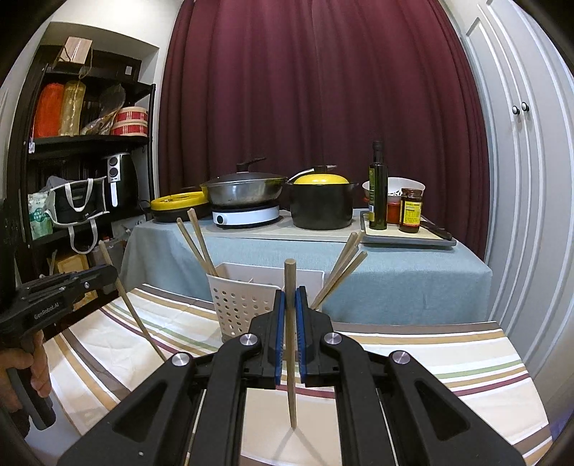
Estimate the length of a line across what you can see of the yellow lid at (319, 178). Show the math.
Physical size ≈ 15.8 cm
Opposite edges: (298, 178), (346, 179)
Size in the image = √((346 − 298)² + (179 − 178)²) = 48 px
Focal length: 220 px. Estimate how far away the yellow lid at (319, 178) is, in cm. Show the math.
Depth = focal length × physical size ÷ size in the image = 220 × 15.8 ÷ 48 = 72.4 cm
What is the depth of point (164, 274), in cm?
72.3
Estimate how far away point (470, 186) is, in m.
0.651
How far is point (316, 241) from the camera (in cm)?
62.8
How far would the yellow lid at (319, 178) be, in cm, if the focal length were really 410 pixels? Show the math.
Depth = focal length × physical size ÷ size in the image = 410 × 15.8 ÷ 48 = 135.0 cm
